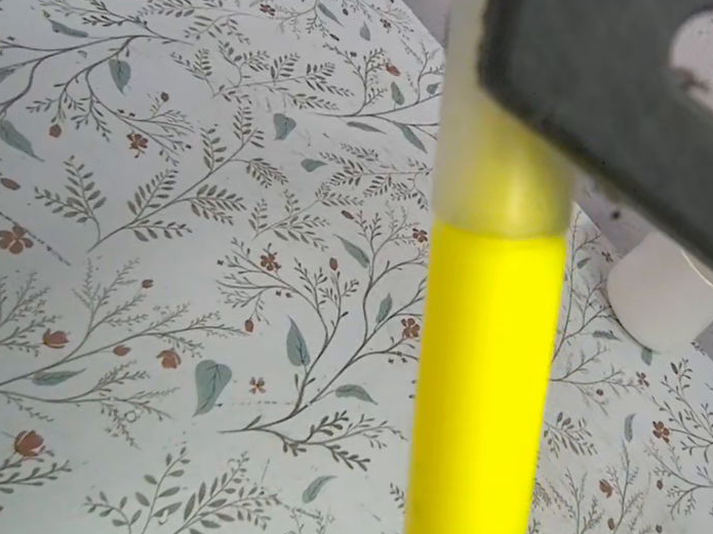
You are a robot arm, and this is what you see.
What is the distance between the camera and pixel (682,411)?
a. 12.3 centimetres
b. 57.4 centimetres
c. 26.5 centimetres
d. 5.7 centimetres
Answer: b
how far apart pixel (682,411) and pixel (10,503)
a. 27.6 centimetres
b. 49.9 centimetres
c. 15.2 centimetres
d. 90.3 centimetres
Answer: b
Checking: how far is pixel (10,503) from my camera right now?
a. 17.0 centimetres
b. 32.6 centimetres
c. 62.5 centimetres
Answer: b
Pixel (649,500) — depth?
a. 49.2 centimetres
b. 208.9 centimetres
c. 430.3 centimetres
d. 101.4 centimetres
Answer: a
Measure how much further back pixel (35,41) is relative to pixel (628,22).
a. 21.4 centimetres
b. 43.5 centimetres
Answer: b
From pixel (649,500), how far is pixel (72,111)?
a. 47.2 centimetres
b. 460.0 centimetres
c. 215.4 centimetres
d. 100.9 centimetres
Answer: a
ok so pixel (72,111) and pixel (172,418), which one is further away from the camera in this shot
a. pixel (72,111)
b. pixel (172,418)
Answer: a
